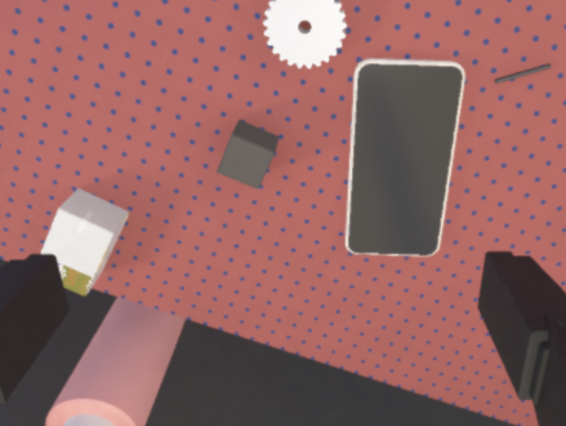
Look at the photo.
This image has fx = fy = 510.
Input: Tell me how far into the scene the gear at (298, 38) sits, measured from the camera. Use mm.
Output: 327 mm
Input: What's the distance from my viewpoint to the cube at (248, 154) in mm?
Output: 354 mm
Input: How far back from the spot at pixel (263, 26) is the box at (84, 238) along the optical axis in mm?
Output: 56 mm
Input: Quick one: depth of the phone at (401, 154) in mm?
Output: 369 mm
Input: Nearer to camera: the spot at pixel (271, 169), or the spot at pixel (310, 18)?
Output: the spot at pixel (310, 18)
